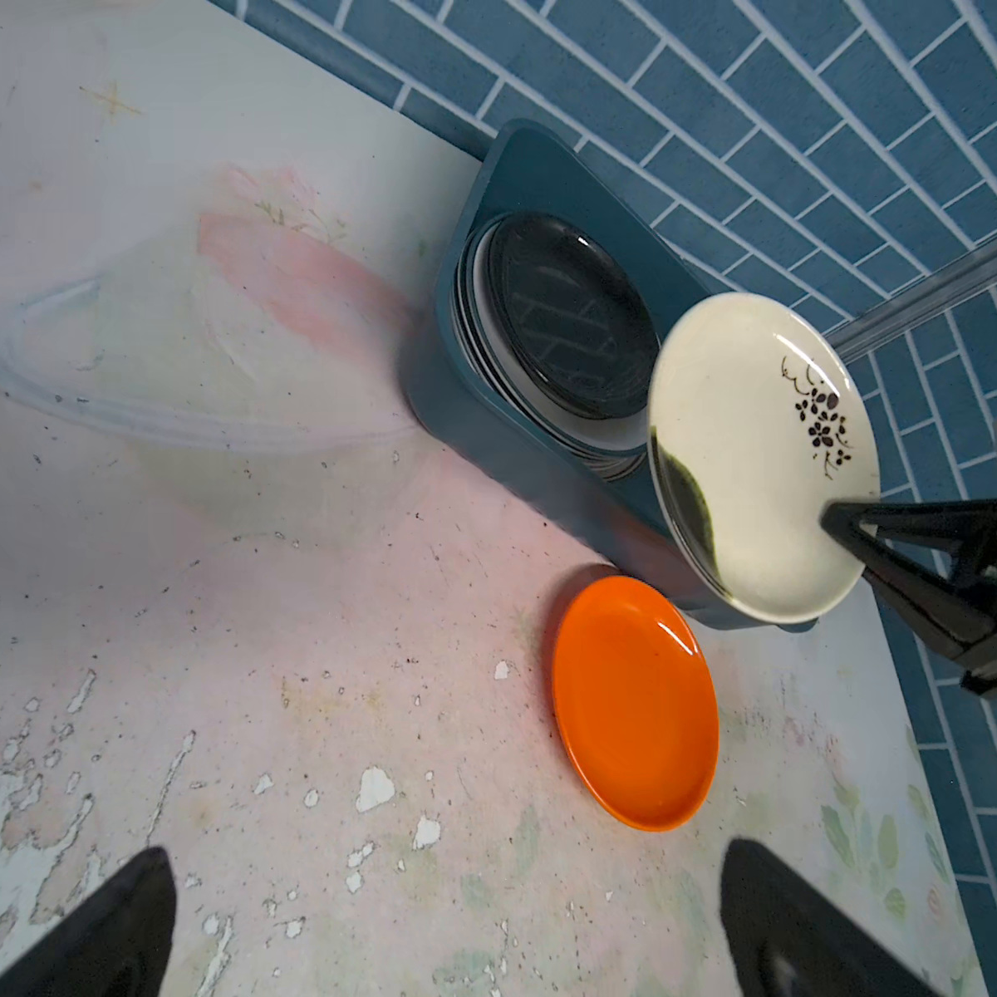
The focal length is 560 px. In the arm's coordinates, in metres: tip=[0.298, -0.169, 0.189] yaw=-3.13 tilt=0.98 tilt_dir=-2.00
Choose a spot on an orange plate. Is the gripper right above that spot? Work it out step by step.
Orange plate: pixel (630, 676)
Spot straight below the gripper: (208, 823)
Offset right in the image ~ 0.260 m
Offset up in the image ~ 0.076 m
Image right, in the arm's axes = (cos(yaw), sin(yaw)) = (cos(-3.13), sin(-3.13)) = (-1.000, -0.012)
Image up, in the arm's axes = (-sin(yaw), cos(yaw)) = (0.012, -1.000)
Move = offset right * image right + offset up * image up = 0.260 * (-1.000, -0.012) + 0.076 * (0.012, -1.000) = (-0.259, -0.079) m
Target = tip + move = (0.298, -0.169) + (-0.259, -0.079) = (0.039, -0.248) m
Distance to move = sqrt((-0.259)**2 + (-0.079)**2) = 0.271 m
Lined up (within 0.02 m)? 0.271 >= 0.02, so no
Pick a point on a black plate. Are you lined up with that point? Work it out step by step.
Black plate: pixel (563, 299)
Spot straight below the gripper: (208, 823)
Offset right in the image ~ 0.176 m
Offset up in the image ~ 0.302 m
Image right, in the arm's axes = (cos(yaw), sin(yaw)) = (cos(-3.13), sin(-3.13)) = (-1.000, -0.012)
Image up, in the arm's axes = (-sin(yaw), cos(yaw)) = (0.012, -1.000)
Move = offset right * image right + offset up * image up = 0.176 * (-1.000, -0.012) + 0.302 * (0.012, -1.000) = (-0.172, -0.304) m
Target = tip + move = (0.298, -0.169) + (-0.172, -0.304) = (0.126, -0.473) m
Distance to move = sqrt((-0.172)**2 + (-0.304)**2) = 0.349 m
Lined up (within 0.02 m)? 0.349 >= 0.02, so no
